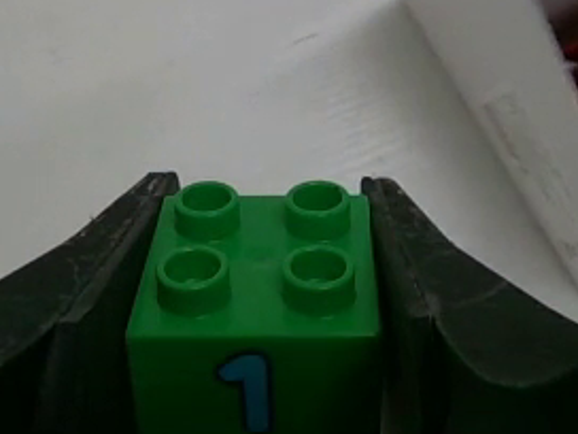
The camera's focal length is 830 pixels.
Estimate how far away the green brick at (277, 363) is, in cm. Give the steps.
Real size: about 3.0 cm
Edges: (130, 363), (379, 363)
Size in the image = 379 - 130 = 249 px
Distance from the camera = focal length * real size / size in the image = 830 * 3.0 / 249 = 10.0 cm
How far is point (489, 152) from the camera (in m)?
0.313
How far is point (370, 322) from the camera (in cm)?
10.1
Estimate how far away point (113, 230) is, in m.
0.115
